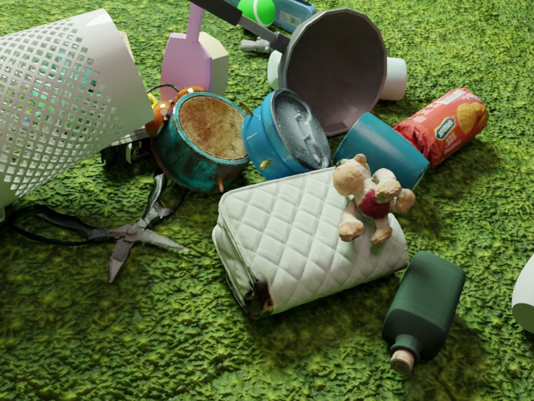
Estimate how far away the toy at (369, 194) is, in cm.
70.3
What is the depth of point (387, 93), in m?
0.98
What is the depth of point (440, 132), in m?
0.90
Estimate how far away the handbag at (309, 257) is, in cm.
73.2
